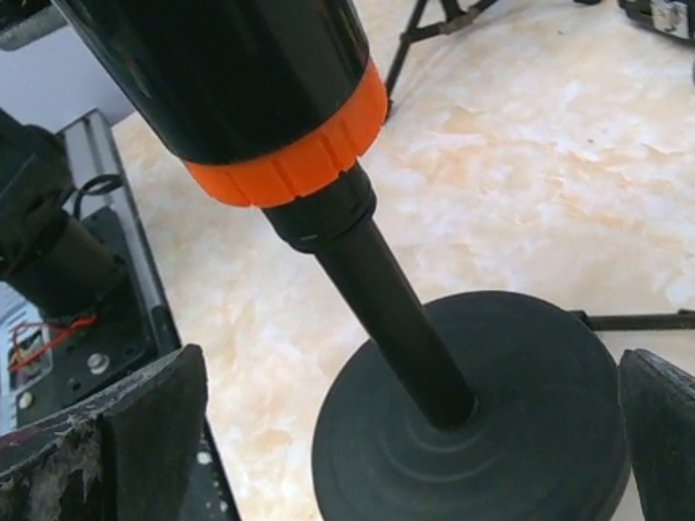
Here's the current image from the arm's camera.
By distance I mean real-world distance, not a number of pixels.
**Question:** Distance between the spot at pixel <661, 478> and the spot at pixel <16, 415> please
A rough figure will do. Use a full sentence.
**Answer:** Measured in 3D, the distance from the spot at pixel <661, 478> to the spot at pixel <16, 415> is 0.46 metres.

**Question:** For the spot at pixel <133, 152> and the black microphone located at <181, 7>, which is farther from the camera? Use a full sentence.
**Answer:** Comparing the black microphone located at <181, 7> and the spot at pixel <133, 152>, the more distant object is the spot at pixel <133, 152>.

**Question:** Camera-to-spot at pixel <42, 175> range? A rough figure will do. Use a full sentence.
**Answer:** The range from the camera to the spot at pixel <42, 175> is 0.46 metres.

